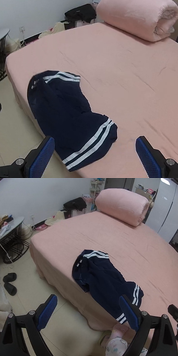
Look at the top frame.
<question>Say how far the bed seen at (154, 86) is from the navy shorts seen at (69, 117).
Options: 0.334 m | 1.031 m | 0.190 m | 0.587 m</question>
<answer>0.334 m</answer>
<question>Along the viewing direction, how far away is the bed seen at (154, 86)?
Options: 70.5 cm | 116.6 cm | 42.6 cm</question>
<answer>42.6 cm</answer>
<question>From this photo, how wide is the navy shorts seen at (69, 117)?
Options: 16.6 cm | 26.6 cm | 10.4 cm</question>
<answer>16.6 cm</answer>
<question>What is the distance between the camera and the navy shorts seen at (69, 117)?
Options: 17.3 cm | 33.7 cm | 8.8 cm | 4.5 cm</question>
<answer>33.7 cm</answer>
